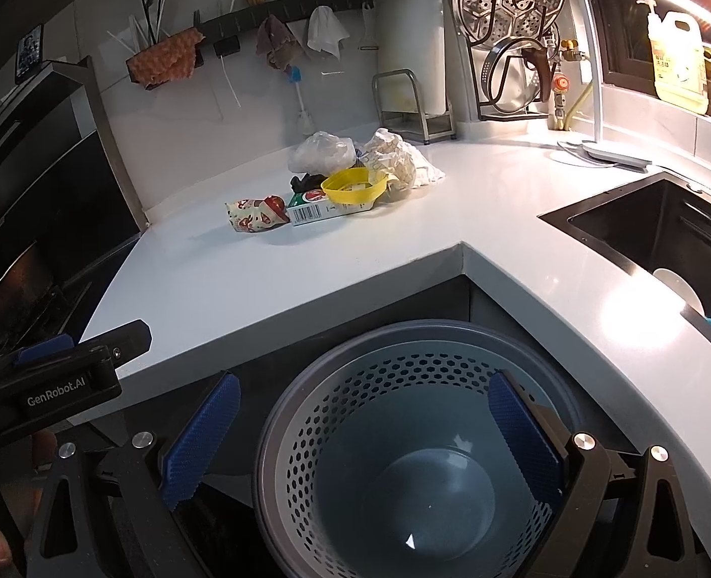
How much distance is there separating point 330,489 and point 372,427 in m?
0.096

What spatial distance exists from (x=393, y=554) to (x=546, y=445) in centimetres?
38.6

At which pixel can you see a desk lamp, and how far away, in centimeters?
(599,153), 37.6 centimeters

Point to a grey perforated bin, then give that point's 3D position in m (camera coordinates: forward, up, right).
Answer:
[413, 460], at (0.407, -0.256, 0.086)

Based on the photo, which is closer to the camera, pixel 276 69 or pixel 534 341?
pixel 534 341

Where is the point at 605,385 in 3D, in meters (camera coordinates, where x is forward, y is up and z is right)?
(0.143, -0.061, 0.160)

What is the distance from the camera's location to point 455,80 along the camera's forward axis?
0.514 metres

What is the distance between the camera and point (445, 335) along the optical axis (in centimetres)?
28.6

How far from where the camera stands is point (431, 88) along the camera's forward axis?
490 mm

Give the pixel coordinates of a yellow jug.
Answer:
(680,63)

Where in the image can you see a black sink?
(675,239)

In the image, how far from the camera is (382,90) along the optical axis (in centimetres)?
66.0

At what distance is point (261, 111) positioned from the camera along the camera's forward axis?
0.646 metres

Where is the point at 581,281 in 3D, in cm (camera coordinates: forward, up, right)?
(19.5, 0.6, 17.5)

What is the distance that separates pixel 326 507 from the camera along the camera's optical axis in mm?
279

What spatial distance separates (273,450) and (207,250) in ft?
0.948

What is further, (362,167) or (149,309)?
(362,167)

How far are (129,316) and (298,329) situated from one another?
0.241m

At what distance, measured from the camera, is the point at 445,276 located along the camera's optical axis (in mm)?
289

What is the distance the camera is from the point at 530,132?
584mm

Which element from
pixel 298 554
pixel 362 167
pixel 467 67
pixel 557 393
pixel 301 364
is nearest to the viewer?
pixel 298 554
